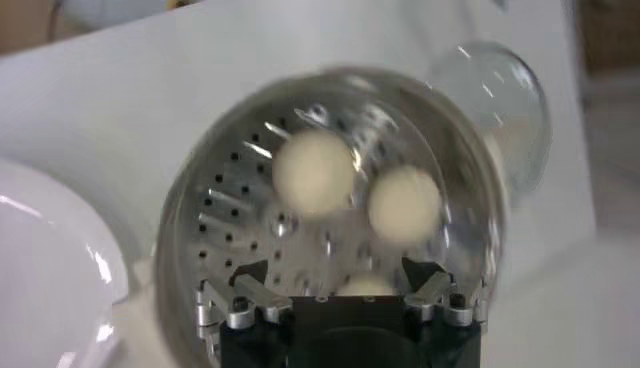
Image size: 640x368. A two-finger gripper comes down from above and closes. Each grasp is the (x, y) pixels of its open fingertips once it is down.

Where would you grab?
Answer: [[383, 245], [414, 160]]

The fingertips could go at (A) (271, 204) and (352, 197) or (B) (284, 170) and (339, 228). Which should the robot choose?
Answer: A

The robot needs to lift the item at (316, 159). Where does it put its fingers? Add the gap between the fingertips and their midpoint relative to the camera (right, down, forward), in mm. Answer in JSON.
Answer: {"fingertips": [[295, 220], [330, 126]], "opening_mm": 90, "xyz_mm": [-9, -15, 298]}

